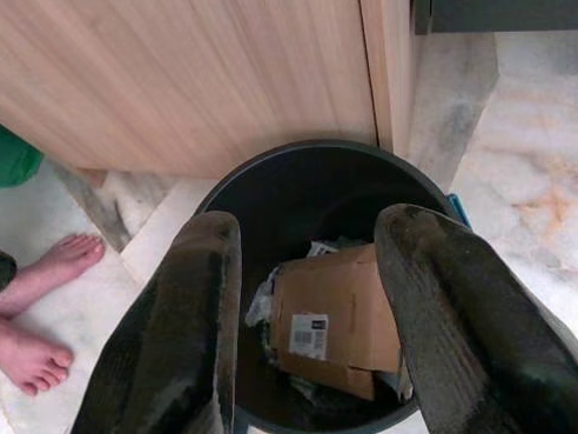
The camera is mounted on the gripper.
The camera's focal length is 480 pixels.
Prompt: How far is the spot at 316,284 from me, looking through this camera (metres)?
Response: 0.576 m

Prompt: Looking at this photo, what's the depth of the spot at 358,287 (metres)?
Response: 0.504 m

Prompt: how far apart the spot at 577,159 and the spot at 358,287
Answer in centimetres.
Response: 40.8 cm

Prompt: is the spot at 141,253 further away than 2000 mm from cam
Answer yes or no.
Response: No

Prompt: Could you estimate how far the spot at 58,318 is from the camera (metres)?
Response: 0.848 m

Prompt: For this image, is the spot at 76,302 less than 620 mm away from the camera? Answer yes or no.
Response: No

